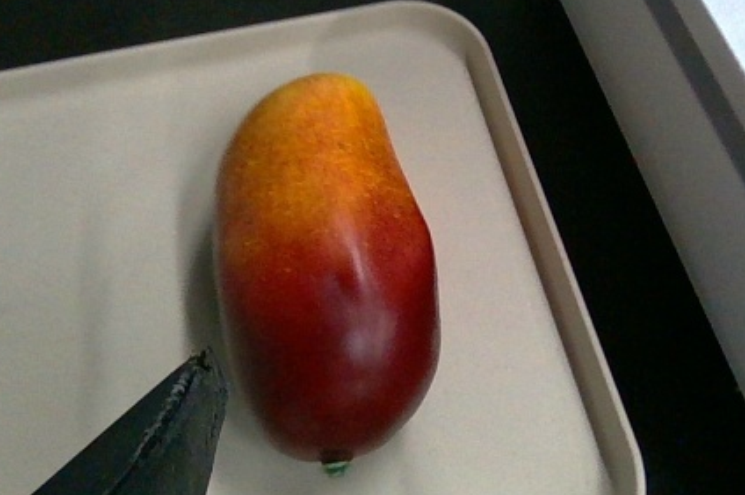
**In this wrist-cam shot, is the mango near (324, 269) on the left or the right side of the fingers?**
left

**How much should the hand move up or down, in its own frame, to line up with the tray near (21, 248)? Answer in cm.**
down 6.3

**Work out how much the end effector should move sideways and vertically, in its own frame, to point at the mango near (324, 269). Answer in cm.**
left 3.8, then down 3.3

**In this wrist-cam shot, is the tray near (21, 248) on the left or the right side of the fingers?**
left

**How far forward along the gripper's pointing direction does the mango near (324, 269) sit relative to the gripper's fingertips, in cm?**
7.1

